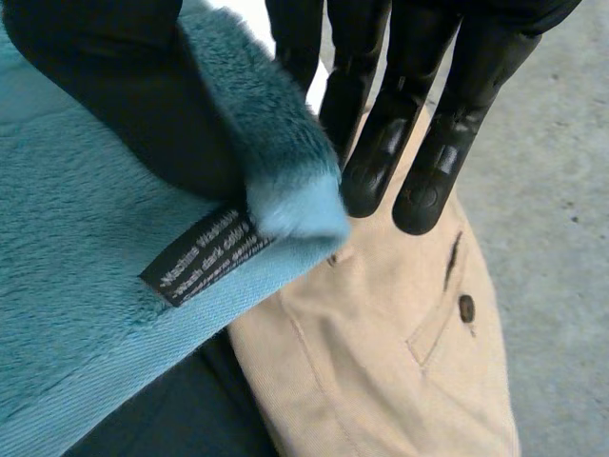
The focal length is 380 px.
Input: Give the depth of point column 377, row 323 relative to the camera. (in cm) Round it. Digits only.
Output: 15
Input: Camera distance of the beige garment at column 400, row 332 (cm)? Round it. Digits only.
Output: 16
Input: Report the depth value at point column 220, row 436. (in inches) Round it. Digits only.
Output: 6
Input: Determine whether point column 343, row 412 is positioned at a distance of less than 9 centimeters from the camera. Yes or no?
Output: No
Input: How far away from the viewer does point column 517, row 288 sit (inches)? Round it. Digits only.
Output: 22
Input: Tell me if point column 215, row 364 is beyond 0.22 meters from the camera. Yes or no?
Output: No
